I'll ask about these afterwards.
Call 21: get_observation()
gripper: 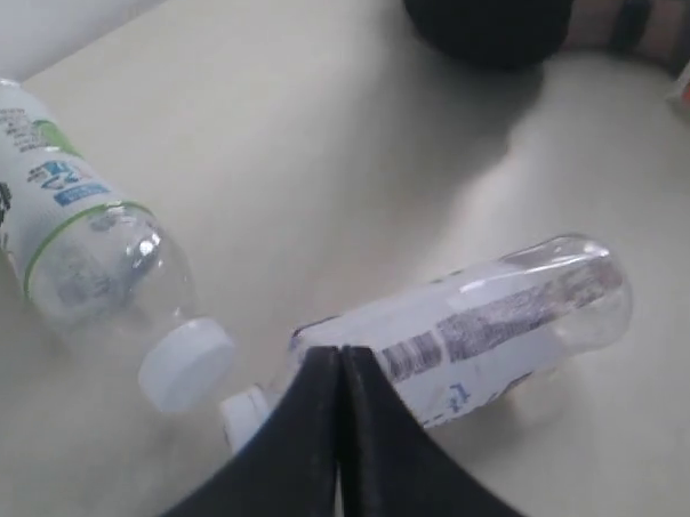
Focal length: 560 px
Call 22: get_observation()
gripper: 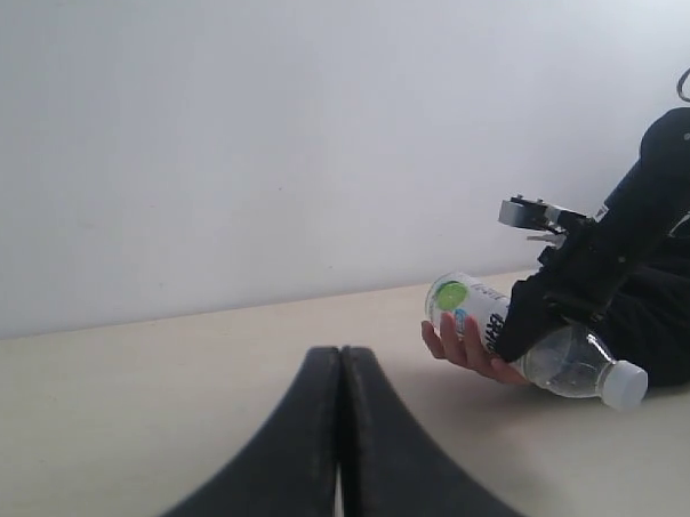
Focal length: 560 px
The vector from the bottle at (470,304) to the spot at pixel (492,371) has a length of 0.062 metres.
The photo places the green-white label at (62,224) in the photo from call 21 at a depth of 0.248 metres.
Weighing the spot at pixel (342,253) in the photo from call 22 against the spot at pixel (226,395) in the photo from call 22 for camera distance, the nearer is the spot at pixel (226,395) in the photo from call 22.
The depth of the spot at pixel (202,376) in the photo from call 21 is 0.240 metres.
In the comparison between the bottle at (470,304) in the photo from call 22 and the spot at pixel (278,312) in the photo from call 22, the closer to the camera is the bottle at (470,304) in the photo from call 22.
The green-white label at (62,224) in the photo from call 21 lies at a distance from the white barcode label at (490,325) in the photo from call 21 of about 0.196 metres.
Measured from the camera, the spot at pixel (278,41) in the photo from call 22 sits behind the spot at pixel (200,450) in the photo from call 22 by 0.173 metres.
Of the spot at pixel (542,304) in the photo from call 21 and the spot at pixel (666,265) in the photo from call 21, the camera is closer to the spot at pixel (542,304) in the photo from call 21.
